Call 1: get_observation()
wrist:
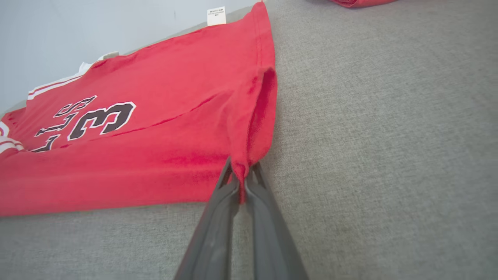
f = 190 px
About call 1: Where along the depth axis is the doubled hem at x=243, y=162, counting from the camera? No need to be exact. ~10 centimeters
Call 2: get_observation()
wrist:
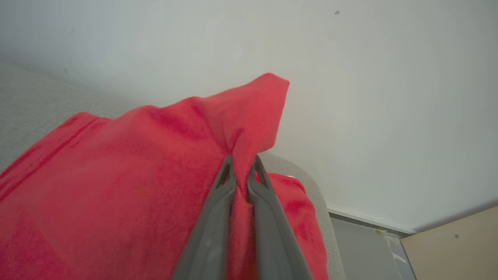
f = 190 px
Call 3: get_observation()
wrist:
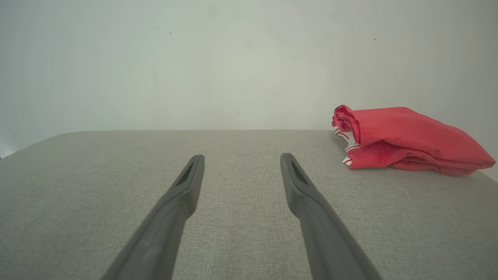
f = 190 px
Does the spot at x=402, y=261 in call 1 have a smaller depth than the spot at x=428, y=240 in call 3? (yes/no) yes
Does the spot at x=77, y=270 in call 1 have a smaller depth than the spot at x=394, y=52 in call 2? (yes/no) yes
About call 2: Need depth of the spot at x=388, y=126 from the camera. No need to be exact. ~41 centimeters
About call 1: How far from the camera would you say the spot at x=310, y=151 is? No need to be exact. ~12 centimeters
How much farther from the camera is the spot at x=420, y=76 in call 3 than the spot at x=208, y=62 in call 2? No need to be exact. 19 centimeters
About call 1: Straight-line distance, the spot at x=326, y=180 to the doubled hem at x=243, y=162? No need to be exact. ~5 centimeters
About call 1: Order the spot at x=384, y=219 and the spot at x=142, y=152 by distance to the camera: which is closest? the spot at x=384, y=219
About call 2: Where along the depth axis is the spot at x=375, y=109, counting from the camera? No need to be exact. ~38 centimeters
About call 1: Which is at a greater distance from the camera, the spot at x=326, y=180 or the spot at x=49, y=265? the spot at x=49, y=265
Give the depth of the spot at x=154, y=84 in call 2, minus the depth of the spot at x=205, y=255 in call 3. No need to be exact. 17 centimeters
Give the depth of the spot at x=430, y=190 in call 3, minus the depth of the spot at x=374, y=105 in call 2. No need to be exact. -12 centimeters
